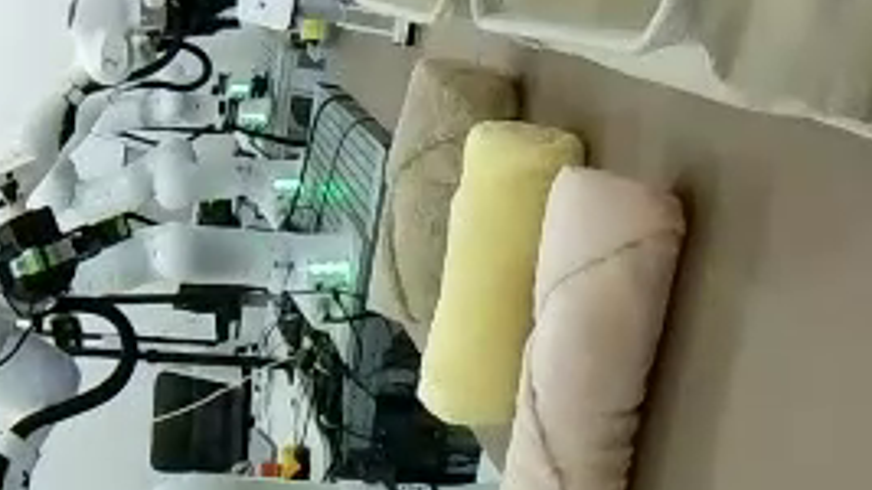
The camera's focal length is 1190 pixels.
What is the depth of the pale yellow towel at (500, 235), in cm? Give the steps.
Actual span ≈ 21.2 cm
Opposite edges: (450, 419), (531, 126)
Apparent span = sqrt((531 - 450)^2 + (419 - 126)^2) = 304 px
Depth = focal length * actual span / apparent span = 1190 * 21.2 / 304 = 83.0 cm
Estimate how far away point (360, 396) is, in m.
2.277
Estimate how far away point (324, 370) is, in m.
2.435
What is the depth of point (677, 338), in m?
0.641
